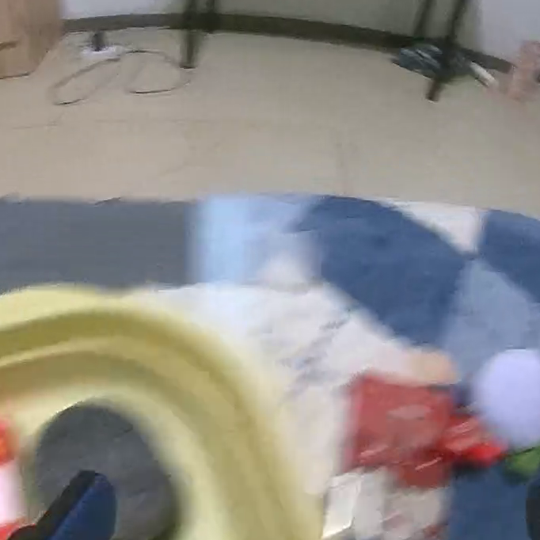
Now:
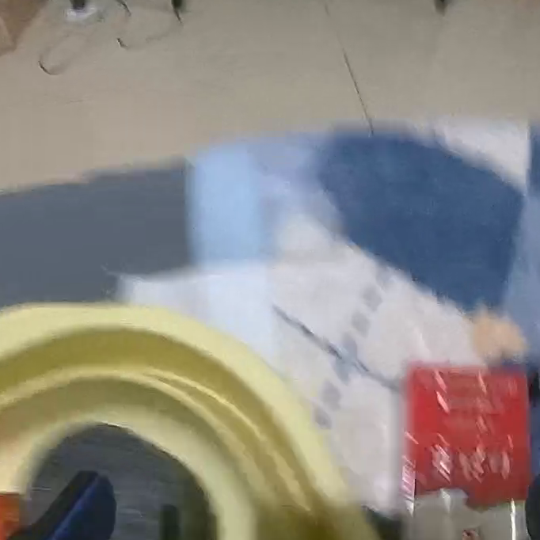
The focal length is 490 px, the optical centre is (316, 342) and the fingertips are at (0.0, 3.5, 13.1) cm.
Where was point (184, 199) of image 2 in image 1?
[185, 229]
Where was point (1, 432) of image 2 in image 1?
[8, 387]
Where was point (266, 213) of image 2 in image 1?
[253, 249]
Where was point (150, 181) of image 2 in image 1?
[156, 210]
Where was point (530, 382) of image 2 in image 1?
[456, 403]
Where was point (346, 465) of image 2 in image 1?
[298, 454]
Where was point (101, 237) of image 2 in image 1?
[109, 248]
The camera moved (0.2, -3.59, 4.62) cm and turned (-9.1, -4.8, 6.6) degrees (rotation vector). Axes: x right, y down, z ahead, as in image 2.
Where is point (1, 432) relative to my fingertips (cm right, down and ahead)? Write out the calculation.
Match in image 1: (8, 387)
Lens distortion: large, but it has little effect on this depth
Without the rotation = (8, 387) rotated by (9.1, 4.8, -6.6) degrees = (67, 340)
Disparity in y = 340 - 432 = -92 px
Pixels from centre = 340 - 342 = -2 px
Depth = (focal length * move down - pixels from centre * move ahead) / disparity = (490 * (-3.59) - (-2) * 4.62) / (-92) = (-1759.1 - (-9.24)) / (-92) = -1749.86 / (-92) = 19.0 cm
Right of the camera: about -14.6 cm
Down from the camera: about 4.2 cm
From the fingertips = (right, down, depth) - fingertips = (-14.6, 4.2, 19.0) - (0.0, 3.5, 13.1) = (-14.6, 0.7, 5.9) cm
Between the fingers? no
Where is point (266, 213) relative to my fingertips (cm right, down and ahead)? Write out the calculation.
Match in image 1: (253, 249)
Lens distortion: small
Without the rotation = (253, 249) rotated by (9.1, 4.8, -6.6) degrees = (277, 172)
Disparity in y = 172 - 213 = -41 px
Pixels from centre = 172 - 342 = -170 px
Depth = (focal length * move down - pixels from centre * move ahead) / disparity = (490 * (-3.59) - (-170) * 4.62) / (-41) = (-1759.1 - (-785.4)) / (-41) = -973.7 / (-41) = 23.7 cm
Right of the camera: about -2.5 cm
Down from the camera: about -6.4 cm
From the fingertips = (right, down, depth) - fingertips = (-2.5, -6.4, 23.7) - (0.0, 3.5, 13.1) = (-2.5, -9.9, 10.6) cm
Between the fingers? no
